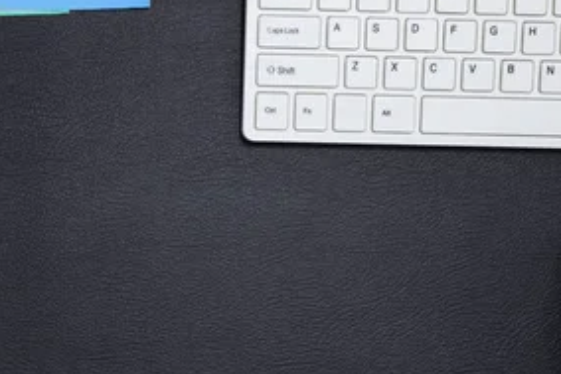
<question>Please give distance of the shift key @ (297,70) from the keyboard key @ (514,117).
a) 0.216m
b) 0.111m</question>
<answer>b</answer>
<question>Work out how long the shift key @ (297,70) is.
a) 0.040m
b) 0.024m</question>
<answer>a</answer>
<question>camera to the keyboard key @ (514,117) distance pls
a) 3.917m
b) 2.241m
c) 1.282m
d) 0.734m</question>
<answer>d</answer>
<question>Need depth of the shift key @ (297,70) from the camera.
a) 0.733m
b) 0.422m</question>
<answer>a</answer>
